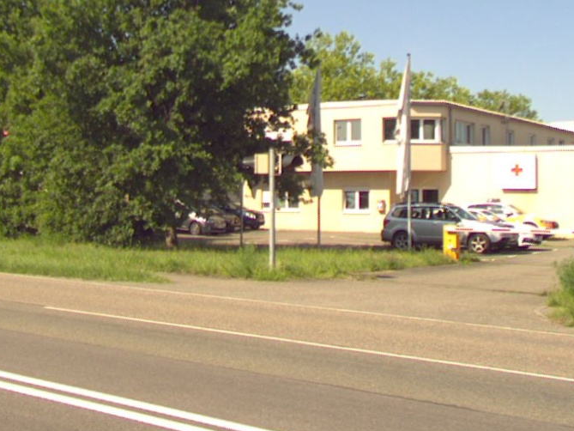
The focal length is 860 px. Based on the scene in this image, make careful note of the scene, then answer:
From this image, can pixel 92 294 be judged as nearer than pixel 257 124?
Yes

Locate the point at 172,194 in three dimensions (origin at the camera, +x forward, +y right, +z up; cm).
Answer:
(2534, -344, 60)

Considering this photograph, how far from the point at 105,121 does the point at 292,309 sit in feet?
40.5

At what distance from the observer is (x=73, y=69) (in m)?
26.4

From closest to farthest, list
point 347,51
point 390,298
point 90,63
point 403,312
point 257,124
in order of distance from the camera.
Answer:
point 403,312 < point 390,298 < point 90,63 < point 257,124 < point 347,51

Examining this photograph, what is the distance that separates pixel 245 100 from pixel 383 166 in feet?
71.9

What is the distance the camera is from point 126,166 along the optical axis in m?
21.7

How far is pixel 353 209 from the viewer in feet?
163

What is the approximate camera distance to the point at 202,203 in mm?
23658

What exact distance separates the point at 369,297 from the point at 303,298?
3.80 feet

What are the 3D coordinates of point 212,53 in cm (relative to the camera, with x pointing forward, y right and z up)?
(2181, -191, 403)

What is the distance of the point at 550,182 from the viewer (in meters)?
41.6

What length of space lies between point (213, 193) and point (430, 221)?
33.1 ft

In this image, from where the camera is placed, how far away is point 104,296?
12.6 meters

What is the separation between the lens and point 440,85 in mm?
80564

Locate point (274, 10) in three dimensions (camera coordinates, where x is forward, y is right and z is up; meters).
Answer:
(23.62, -0.35, 5.48)

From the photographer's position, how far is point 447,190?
44.0 m

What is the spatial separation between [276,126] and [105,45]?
17.4 ft

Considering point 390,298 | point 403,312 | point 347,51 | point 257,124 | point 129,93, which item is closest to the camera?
point 403,312

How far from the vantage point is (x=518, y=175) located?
4212 centimetres

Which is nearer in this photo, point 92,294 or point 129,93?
point 92,294

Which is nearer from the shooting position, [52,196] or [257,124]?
[257,124]

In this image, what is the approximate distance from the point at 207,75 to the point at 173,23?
1.85m
